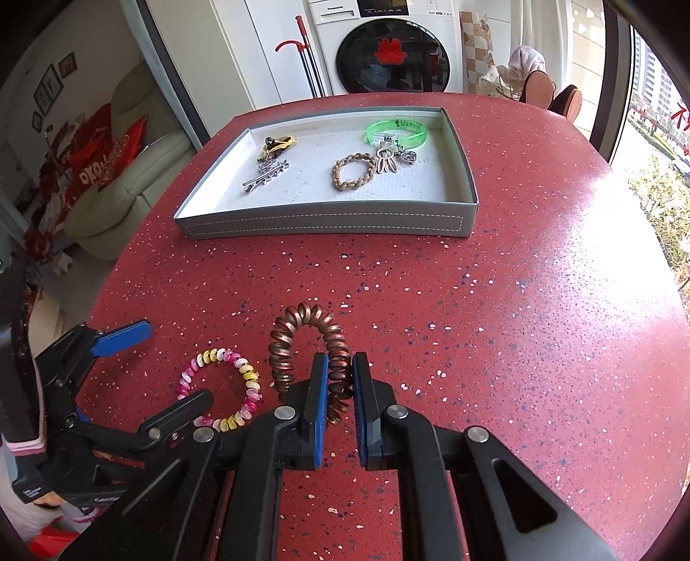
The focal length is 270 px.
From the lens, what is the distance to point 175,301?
0.225 metres

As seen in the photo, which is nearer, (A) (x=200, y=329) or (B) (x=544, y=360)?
(B) (x=544, y=360)

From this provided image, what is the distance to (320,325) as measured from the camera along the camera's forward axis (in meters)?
0.128

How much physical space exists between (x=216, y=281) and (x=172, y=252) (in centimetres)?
10.2

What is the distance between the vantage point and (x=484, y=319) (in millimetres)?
159

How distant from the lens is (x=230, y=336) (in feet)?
0.630

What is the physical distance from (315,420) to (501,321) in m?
0.144

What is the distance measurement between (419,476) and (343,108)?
1.663 feet

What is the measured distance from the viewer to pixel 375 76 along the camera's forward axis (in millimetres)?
865

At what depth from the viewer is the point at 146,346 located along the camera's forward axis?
20.6 centimetres

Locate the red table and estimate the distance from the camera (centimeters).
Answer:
[518,324], 15.1 centimeters

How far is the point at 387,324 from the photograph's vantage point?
0.172 meters

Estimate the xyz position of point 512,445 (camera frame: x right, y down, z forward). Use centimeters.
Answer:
(10.4, 8.9, 11.4)

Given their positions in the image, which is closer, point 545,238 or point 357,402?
point 357,402

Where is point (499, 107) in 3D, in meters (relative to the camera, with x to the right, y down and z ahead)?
(0.295, -0.342, 0.324)

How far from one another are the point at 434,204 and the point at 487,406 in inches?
5.46

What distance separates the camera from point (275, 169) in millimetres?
286

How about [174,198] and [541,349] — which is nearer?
[541,349]
